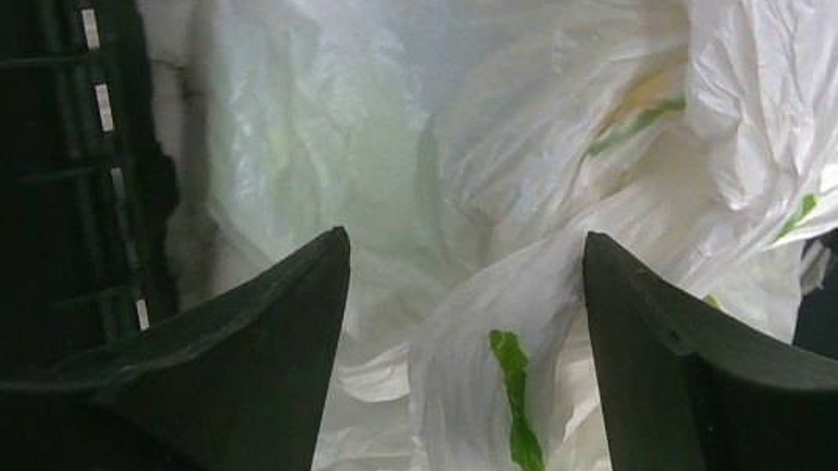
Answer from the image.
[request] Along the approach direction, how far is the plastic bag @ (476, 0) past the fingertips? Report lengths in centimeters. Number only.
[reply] 9.0
